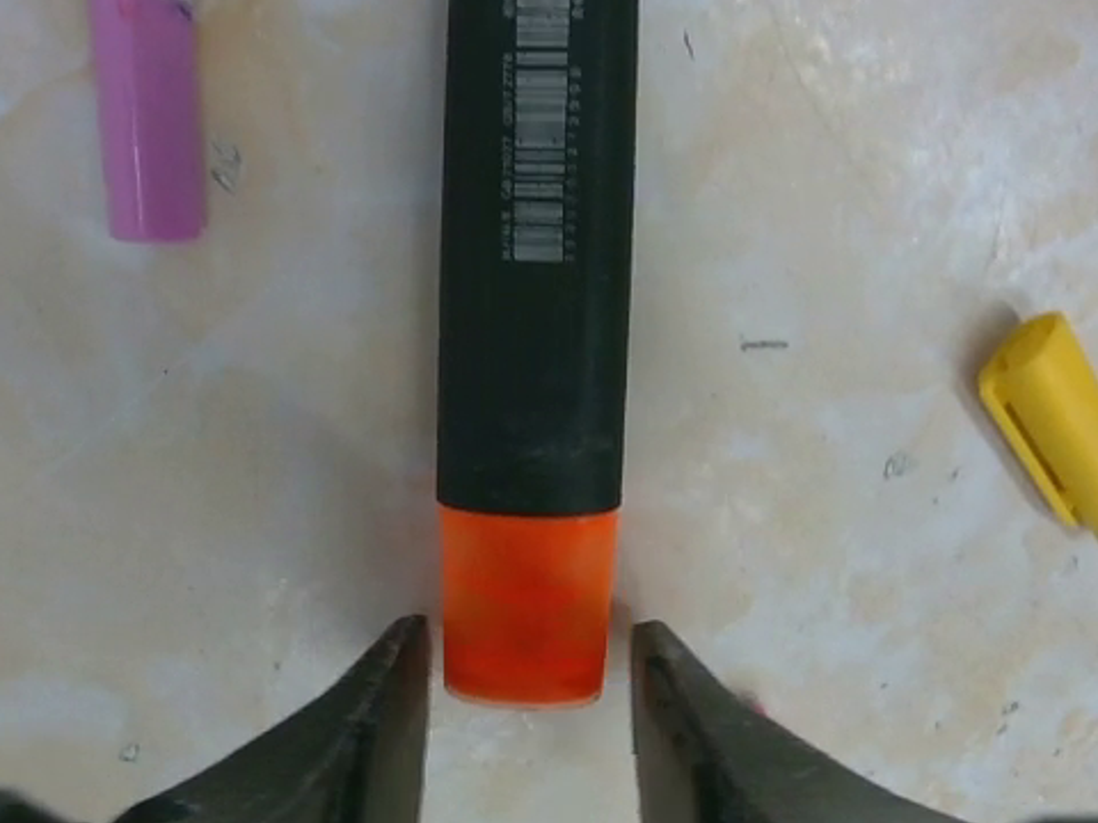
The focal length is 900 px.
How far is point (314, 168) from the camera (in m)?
0.126
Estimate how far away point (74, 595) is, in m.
0.147
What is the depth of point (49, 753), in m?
0.158
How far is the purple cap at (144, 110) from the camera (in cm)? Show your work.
True size: about 1.3 cm
Edges: (98, 115), (199, 106)
Size in pixels = sqrt((199 - 98)^2 + (115 - 106)^2) = 101 px
Depth = focal length * true size / size in pixels = 900 * 1.3 / 101 = 11.6 cm
